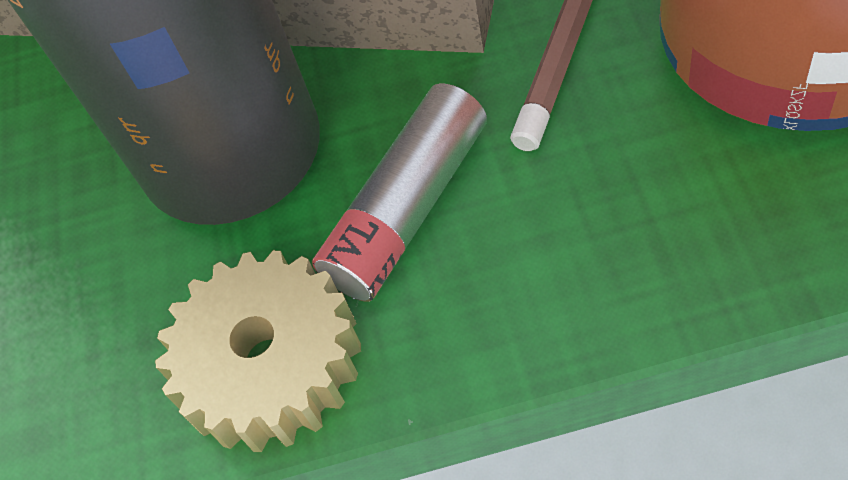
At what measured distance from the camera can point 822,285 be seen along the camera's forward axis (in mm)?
274

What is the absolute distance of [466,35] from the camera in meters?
0.332

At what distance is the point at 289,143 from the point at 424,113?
0.042 metres

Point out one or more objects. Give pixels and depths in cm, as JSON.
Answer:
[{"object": "gear", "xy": [272, 377], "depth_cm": 26.9}]

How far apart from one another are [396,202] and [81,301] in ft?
0.351

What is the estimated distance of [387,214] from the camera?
286mm

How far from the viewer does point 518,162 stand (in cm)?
31.2

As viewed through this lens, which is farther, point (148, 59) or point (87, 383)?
point (87, 383)

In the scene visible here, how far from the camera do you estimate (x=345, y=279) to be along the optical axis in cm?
28.5

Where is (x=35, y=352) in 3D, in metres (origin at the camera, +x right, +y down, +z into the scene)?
(-0.120, 0.035, 0.304)

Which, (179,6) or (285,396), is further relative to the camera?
(285,396)

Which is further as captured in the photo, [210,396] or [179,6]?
[210,396]

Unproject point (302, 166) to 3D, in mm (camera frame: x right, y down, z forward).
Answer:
(-38, -23, 312)

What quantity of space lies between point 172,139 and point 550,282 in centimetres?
11.5

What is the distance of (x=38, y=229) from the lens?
1.077 feet

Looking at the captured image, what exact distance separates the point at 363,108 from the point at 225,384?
110mm

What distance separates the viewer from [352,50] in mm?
348

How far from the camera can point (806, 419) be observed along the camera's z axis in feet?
2.882
